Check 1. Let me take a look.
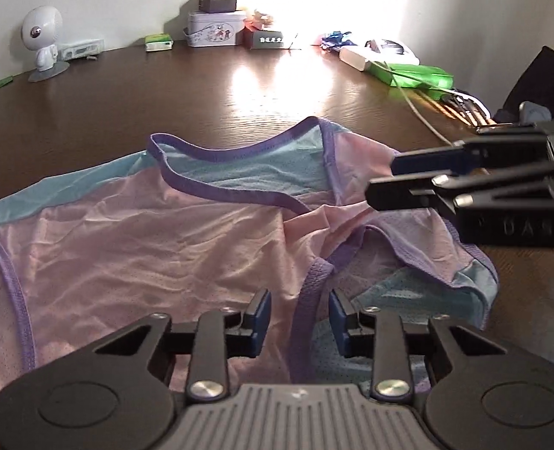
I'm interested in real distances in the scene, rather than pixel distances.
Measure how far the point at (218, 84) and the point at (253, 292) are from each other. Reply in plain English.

Measured in 3D, the distance from the point at (218, 84) to the point at (253, 292) is 30.9 cm.

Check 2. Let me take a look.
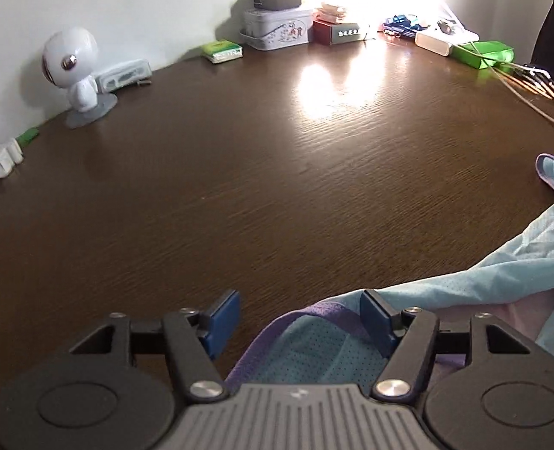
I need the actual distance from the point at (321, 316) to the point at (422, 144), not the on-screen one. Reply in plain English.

As the crow flies, the point at (321, 316) to the point at (422, 144) is 20.2 cm.

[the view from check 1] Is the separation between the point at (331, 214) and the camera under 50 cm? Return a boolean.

True

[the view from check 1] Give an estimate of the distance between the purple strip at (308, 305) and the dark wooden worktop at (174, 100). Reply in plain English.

The actual distance between the purple strip at (308, 305) and the dark wooden worktop at (174, 100) is close to 30.0 cm.

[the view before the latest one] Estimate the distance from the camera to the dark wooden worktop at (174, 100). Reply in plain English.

The z-distance from the camera to the dark wooden worktop at (174, 100) is 35.0 cm.

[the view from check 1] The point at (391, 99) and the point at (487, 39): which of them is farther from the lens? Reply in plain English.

Measured from the camera, the farther of the point at (391, 99) and the point at (487, 39) is the point at (487, 39).

